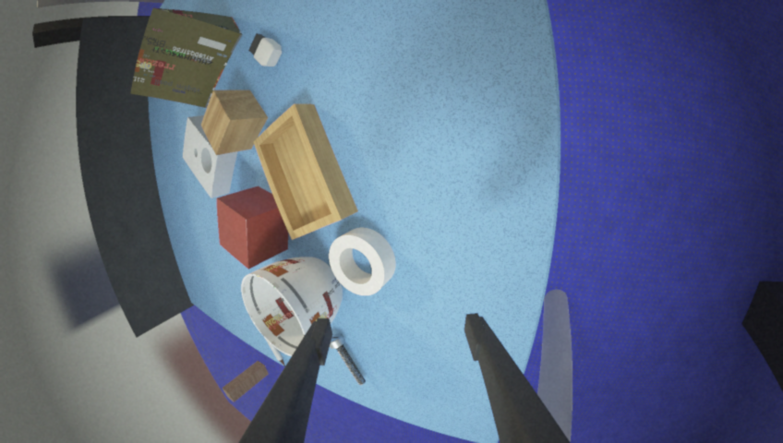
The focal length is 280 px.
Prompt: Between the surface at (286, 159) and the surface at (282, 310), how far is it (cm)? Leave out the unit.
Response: 15

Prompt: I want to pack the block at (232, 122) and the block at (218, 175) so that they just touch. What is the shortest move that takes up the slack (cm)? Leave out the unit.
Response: 2

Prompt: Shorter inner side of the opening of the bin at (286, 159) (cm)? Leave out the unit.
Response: 5

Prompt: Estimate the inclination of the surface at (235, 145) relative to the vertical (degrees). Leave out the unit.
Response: 0

